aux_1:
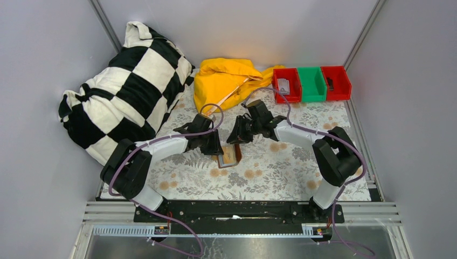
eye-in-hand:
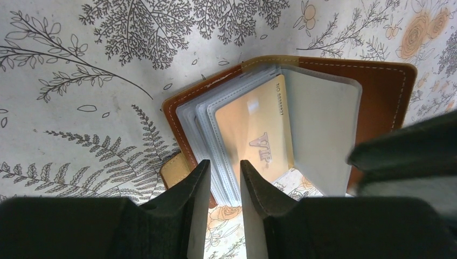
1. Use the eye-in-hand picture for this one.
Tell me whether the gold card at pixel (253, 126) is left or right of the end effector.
right
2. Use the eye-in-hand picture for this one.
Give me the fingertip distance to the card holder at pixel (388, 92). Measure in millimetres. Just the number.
96
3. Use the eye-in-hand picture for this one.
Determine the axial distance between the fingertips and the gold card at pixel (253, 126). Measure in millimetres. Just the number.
20
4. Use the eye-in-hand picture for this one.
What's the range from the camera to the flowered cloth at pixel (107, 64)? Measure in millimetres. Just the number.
117
